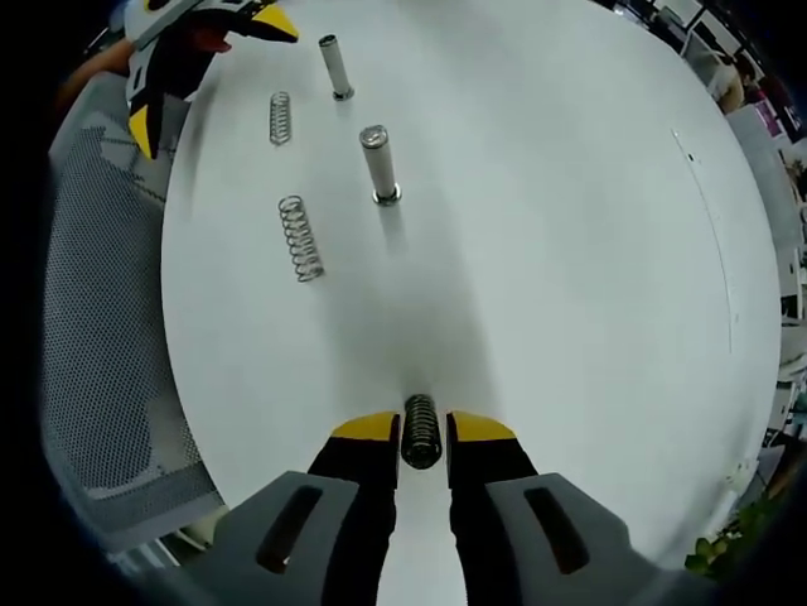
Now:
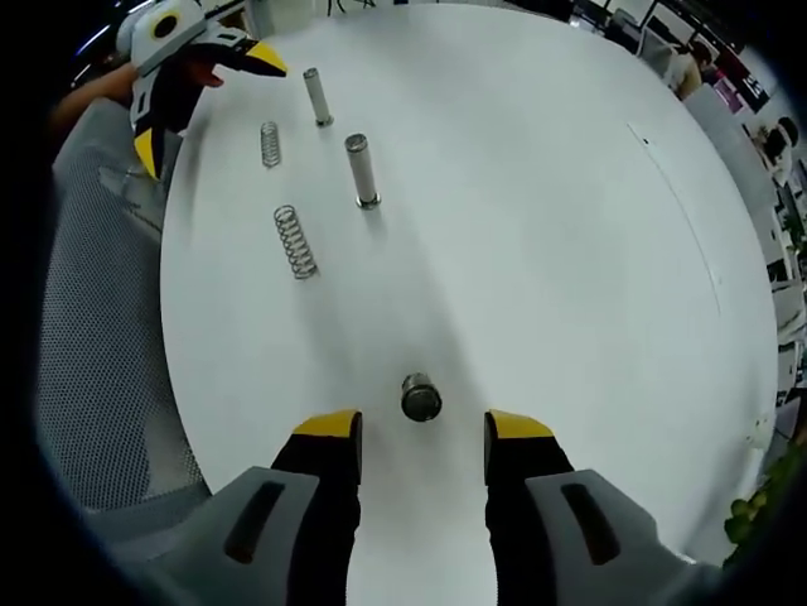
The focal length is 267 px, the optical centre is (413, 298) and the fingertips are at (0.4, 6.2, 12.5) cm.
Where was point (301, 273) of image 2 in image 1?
[305, 275]
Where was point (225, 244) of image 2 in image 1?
[226, 231]
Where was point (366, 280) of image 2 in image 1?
[377, 289]
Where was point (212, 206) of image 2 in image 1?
[216, 184]
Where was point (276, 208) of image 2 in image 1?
[282, 199]
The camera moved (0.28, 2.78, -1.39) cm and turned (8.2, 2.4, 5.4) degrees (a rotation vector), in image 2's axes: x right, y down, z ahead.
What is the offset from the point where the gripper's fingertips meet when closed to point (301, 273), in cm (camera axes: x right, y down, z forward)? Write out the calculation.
Same point in image 1: (305, 275)
Lens distortion: small
Corrected for the turn = (305, 275) rotated by (-8.2, -2.4, -5.4) degrees = (292, 324)
Shift in y = 324 - 273 = 51 px
Pixels from centre = 324 - 298 = 26 px
Depth = (focal length * move down - pixels from centre * move ahead) / shift = (267 * 2.78 - 26 * (-1.39)) / 51 = (742.26 - (-36.14)) / 51 = 778.4 / 51 = 15.3 cm
Right of the camera: about -6.9 cm
Down from the camera: about -1.5 cm
From the fingertips = (right, down, depth) - fingertips = (-6.9, -1.5, 15.3) - (0.4, 6.2, 12.5) = (-7.3, -7.7, 2.8) cm
Between the fingers? no
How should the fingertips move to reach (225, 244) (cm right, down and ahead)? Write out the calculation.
Same point in image 1: (226, 231)
Lens distortion: large, but it has little effect on this depth
Corrected for the turn = (226, 231) rotated by (-8.2, -2.4, -5.4) degrees = (209, 287)
Shift in y = 287 - 244 = 43 px
Pixels from centre = 287 - 298 = -11 px
Depth = (focal length * move down - pixels from centre * move ahead) / shift = (267 * 2.78 - (-11) * (-1.39)) / 43 = (742.26 - 15.29) / 43 = 726.97 / 43 = 16.9 cm
Right of the camera: about -14.9 cm
Down from the camera: about -4.2 cm
From the fingertips = (right, down, depth) - fingertips = (-14.9, -4.2, 16.9) - (0.4, 6.2, 12.5) = (-15.3, -10.4, 4.4) cm
Between the fingers? no
